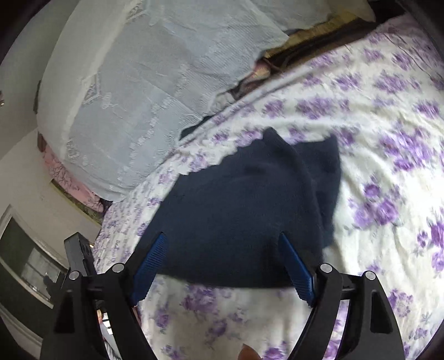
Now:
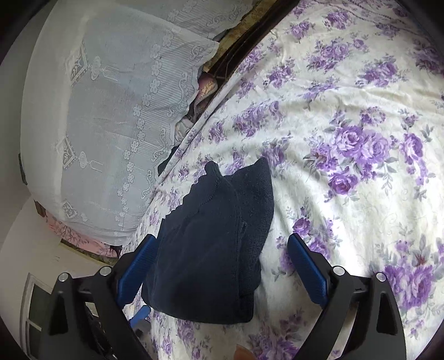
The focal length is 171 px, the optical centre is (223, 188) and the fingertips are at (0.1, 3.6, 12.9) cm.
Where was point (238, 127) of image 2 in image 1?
[301, 108]
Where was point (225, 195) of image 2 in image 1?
[289, 158]
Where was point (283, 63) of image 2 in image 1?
[351, 74]
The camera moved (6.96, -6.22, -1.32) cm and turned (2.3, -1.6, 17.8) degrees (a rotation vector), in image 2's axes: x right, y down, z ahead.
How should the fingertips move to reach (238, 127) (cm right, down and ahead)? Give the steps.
Match in image 1: (301, 108)
Lens distortion: too large to triangulate
Depth ~ 26.2 cm
Right of the camera ~ 2.4 cm
Down from the camera ~ -9.8 cm
From the fingertips = (right, down, depth) - fingertips = (2.4, -9.8, 26.2) - (0.1, 3.6, 12.9) = (2.3, -13.4, 13.3) cm
Would closing now pinch that exact spot? no
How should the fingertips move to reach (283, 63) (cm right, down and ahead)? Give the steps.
Match in image 1: (351, 74)
Lens distortion: too large to triangulate
Depth ~ 20.6 cm
Right of the camera ~ 9.6 cm
Down from the camera ~ -19.9 cm
From the fingertips = (right, down, depth) - fingertips = (9.6, -19.9, 20.6) - (0.1, 3.6, 12.9) = (9.5, -23.5, 7.7) cm
Would closing now pinch that exact spot? no
